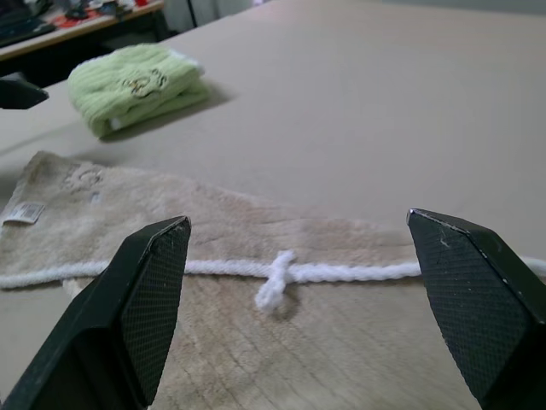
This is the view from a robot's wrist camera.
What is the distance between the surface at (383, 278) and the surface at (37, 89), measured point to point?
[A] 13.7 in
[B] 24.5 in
A
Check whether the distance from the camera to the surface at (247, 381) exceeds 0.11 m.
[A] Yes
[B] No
A
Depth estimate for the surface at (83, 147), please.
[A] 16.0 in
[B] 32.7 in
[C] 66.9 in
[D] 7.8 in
A
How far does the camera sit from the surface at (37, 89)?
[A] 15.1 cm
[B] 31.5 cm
B
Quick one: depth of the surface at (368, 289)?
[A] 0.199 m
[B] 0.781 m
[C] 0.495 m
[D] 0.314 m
A
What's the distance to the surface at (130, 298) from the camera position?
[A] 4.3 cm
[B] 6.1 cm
B
